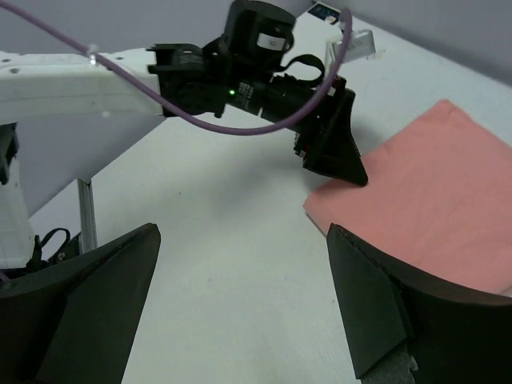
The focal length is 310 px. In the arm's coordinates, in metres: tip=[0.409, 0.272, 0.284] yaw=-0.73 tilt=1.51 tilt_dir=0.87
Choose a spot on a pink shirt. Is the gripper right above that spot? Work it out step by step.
Pink shirt: at (432, 200)
Where the gripper would land: (351, 336)
Offset right in the picture ≈ 0.118 m
Offset up in the picture ≈ 0.131 m
Picture right, in the arm's axes = (cos(yaw), sin(yaw)) = (cos(-0.73), sin(-0.73)) = (0.745, -0.667)
Picture up, in the arm's axes = (-sin(yaw), cos(yaw)) = (0.667, 0.745)
Move = offset right × picture right + offset up × picture up = 0.118 × (0.745, -0.667) + 0.131 × (0.667, 0.745) = (0.175, 0.019) m
Target = tip + move = (0.409, 0.272) + (0.175, 0.019) = (0.584, 0.291) m
Length of the move = √(0.175² + 0.019²) = 0.176 m
Lined up (within 0.02 m)? 0.176 ≥ 0.02, so no
